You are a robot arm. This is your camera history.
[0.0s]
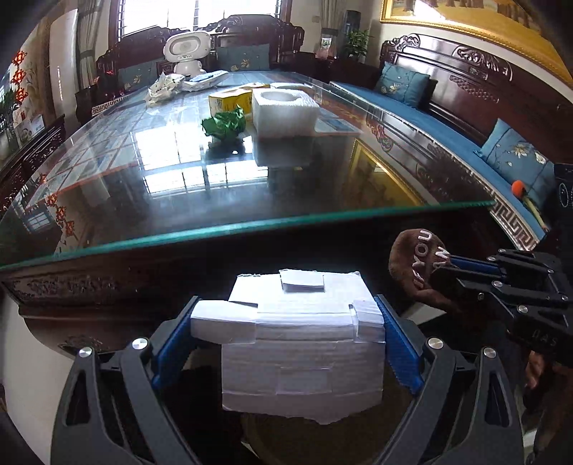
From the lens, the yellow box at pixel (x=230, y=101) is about 295 mm away.
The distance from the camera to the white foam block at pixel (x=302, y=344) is 85 mm.
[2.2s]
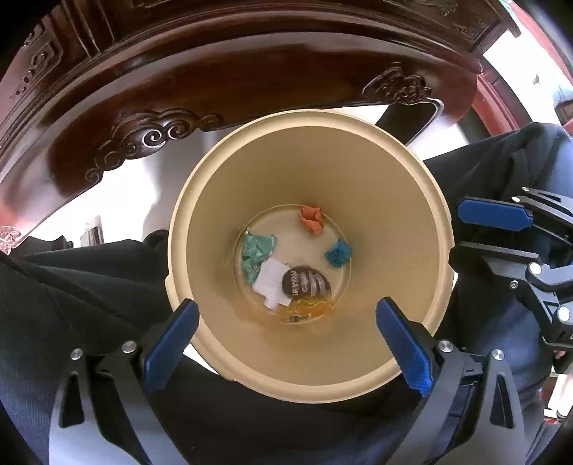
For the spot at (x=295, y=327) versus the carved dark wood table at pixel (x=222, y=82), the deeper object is the spot at (x=295, y=327).
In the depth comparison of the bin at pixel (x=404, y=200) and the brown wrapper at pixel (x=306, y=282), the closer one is the bin.
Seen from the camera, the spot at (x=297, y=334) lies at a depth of 324 mm.
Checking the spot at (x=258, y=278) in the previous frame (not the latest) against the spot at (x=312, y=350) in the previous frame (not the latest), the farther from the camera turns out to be the spot at (x=258, y=278) in the previous frame (not the latest).
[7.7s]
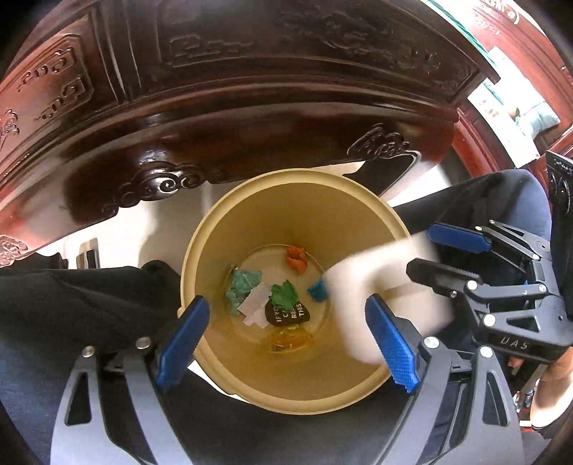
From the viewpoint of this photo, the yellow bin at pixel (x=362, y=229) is 313 mm away.
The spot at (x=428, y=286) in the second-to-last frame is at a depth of 207 mm.
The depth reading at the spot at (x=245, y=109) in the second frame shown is 172 mm.
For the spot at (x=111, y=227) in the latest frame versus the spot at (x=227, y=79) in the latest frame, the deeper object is the spot at (x=111, y=227) in the latest frame.
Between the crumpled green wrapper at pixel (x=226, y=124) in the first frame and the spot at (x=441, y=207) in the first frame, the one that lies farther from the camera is the crumpled green wrapper at pixel (x=226, y=124) in the first frame.
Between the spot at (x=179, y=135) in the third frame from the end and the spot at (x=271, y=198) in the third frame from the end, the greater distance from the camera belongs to the spot at (x=179, y=135) in the third frame from the end.
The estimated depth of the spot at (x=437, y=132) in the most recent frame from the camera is 286 mm.
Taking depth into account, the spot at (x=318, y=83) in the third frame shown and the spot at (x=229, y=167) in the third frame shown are 124 mm apart.
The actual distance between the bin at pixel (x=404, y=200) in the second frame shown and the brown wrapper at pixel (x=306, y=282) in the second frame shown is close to 217 mm.
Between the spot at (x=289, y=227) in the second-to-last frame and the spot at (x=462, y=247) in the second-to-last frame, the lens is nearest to the spot at (x=462, y=247) in the second-to-last frame.
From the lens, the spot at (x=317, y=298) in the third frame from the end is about 103 mm away.
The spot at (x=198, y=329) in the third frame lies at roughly 97 mm from the camera.
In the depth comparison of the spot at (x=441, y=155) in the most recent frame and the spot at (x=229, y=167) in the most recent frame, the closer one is the spot at (x=229, y=167) in the most recent frame.
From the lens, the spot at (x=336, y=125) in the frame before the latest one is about 207 mm away.
